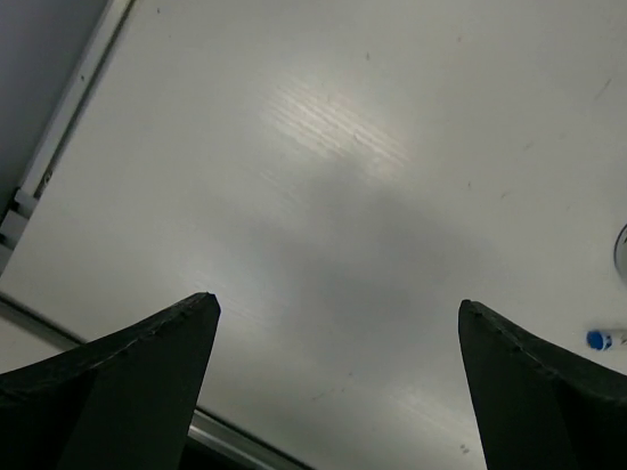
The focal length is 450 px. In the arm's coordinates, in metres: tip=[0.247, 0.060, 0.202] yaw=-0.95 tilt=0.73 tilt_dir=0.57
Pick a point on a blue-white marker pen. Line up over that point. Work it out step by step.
Blue-white marker pen: pixel (602, 340)
Going straight down, the gripper lands at: (336, 240)
Gap right in the picture: about 0.205 m
Gap up in the picture: about -0.076 m
Picture right, in the arm's axes = (cos(yaw), sin(yaw)) = (cos(-0.95), sin(-0.95)) = (0.582, -0.813)
Picture up, in the arm's axes = (-sin(yaw), cos(yaw)) = (0.813, 0.582)
Move = gap right * picture right + gap up * picture up = 0.205 * (0.582, -0.813) + (-0.076) * (0.813, 0.582) = (0.058, -0.211) m
Goal = tip + move = (0.247, 0.060) + (0.058, -0.211) = (0.305, -0.151) m
Distance to move = sqrt(0.058^2 + (-0.211)^2) = 0.219 m
Lined up before the move (within 0.02 m)? 0.219 >= 0.02, so no
